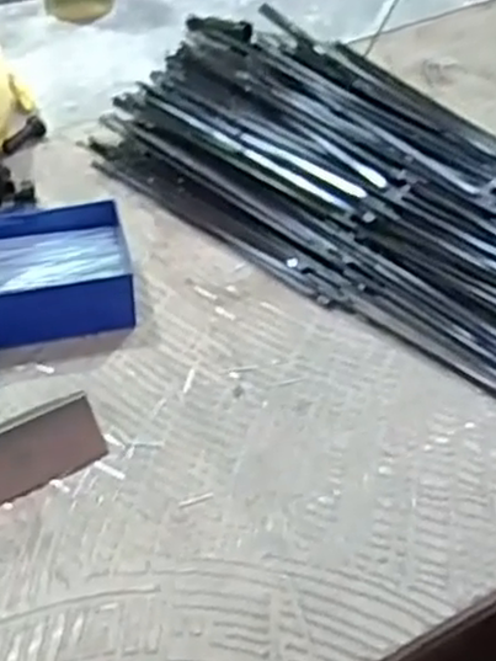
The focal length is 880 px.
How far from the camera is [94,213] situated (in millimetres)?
568

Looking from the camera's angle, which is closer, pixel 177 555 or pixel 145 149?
pixel 177 555

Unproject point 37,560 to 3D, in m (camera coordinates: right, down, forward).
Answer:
(-0.106, 0.115, 0.448)

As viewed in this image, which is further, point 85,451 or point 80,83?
point 80,83

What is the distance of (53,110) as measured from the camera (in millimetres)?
757

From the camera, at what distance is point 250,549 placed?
45.6cm

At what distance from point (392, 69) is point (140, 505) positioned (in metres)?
0.501

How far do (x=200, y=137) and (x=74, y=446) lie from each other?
0.287 m

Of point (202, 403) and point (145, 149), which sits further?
point (145, 149)

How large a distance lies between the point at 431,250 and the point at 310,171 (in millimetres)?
106

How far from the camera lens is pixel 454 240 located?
1.946 feet

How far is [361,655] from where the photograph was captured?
42.1 cm

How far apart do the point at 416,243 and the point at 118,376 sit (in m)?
0.218

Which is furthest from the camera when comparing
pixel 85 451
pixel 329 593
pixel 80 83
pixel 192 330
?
pixel 80 83

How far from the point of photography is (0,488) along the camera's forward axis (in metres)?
0.471

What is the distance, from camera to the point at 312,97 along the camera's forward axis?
2.242 feet

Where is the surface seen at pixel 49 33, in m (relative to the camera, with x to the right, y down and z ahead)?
(-0.196, -0.294, 0.840)

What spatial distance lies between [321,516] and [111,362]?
159mm

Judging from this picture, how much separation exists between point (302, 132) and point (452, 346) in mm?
205

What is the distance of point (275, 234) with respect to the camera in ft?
2.023

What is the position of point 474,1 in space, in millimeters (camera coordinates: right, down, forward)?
(235, -342, 907)

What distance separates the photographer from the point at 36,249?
0.573 metres

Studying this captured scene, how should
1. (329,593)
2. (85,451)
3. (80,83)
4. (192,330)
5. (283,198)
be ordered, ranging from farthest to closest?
(80,83), (283,198), (192,330), (85,451), (329,593)
